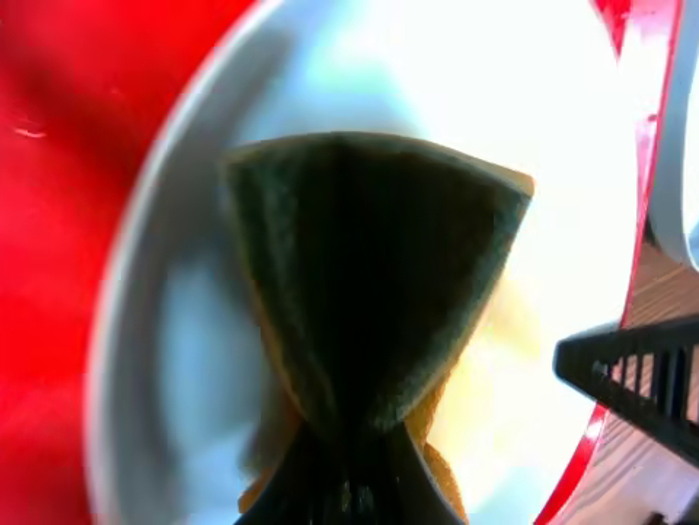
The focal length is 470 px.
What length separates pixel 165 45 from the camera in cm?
8.1

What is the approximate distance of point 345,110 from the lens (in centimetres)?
10.8

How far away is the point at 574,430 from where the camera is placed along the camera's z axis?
0.602ft

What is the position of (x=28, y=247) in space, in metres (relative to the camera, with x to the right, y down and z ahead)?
(-0.051, -0.002, 0.075)

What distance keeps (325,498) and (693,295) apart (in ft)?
1.146

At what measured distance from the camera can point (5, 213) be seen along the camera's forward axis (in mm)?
72

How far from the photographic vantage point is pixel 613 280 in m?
0.177

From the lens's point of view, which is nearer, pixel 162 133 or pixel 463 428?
pixel 162 133

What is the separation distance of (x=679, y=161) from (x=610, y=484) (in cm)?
20.5

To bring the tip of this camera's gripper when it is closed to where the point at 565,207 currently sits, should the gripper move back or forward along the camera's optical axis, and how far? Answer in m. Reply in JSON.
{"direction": "forward", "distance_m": 0.068}

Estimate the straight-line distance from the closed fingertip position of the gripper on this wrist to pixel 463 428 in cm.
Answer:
8.1

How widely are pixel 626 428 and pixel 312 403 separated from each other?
0.942ft

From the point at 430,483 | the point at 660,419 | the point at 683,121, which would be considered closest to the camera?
the point at 430,483

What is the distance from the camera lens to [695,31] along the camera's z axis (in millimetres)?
188

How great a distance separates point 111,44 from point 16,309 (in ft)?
0.148

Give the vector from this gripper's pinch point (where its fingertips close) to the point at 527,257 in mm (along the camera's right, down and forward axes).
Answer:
(62, -36, 69)

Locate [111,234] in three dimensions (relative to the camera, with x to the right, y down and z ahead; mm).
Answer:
(-41, -5, 82)

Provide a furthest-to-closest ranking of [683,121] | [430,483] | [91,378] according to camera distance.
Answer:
[683,121] > [91,378] > [430,483]

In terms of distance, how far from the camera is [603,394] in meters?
0.169

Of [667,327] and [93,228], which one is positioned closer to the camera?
[93,228]

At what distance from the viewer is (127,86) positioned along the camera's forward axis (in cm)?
7.9

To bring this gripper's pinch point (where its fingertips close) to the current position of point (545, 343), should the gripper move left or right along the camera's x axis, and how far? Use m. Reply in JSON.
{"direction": "right", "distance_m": 0.075}

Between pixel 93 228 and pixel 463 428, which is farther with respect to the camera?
pixel 463 428

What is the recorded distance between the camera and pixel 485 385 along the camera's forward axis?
0.167m

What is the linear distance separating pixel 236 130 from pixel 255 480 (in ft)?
0.265

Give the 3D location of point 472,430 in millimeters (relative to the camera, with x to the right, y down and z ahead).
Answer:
(43, 59, 165)
